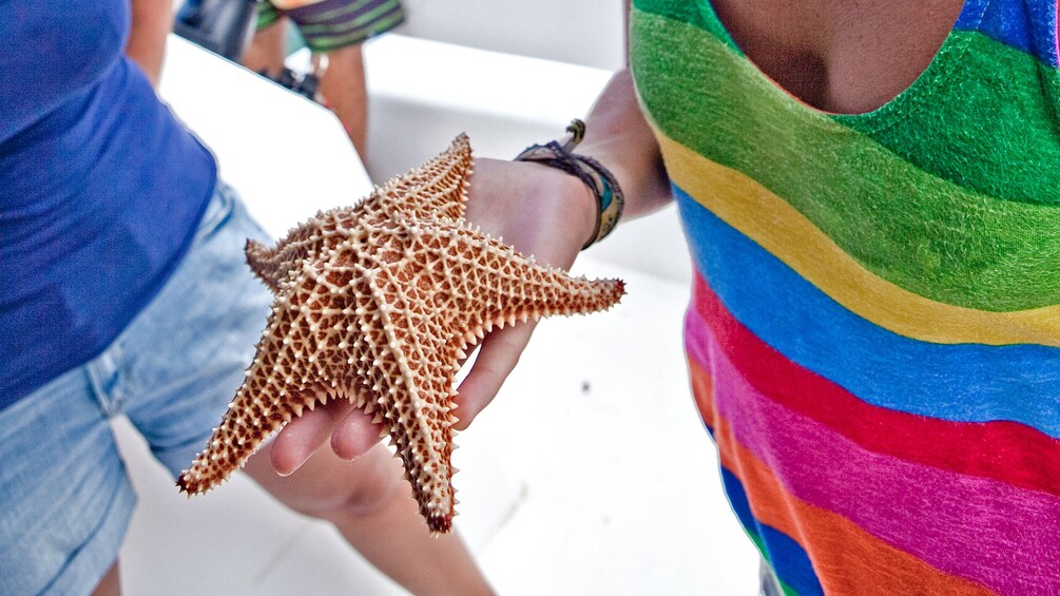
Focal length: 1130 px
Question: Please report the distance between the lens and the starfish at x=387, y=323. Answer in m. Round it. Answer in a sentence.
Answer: Relative to the camera, the starfish at x=387, y=323 sits at a depth of 0.50 m.

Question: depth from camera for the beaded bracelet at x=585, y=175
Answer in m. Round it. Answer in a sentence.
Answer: The distance between the lens and the beaded bracelet at x=585, y=175 is 0.59 m.

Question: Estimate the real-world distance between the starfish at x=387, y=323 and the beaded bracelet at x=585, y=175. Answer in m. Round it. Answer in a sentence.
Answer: The starfish at x=387, y=323 and the beaded bracelet at x=585, y=175 are 0.15 m apart.

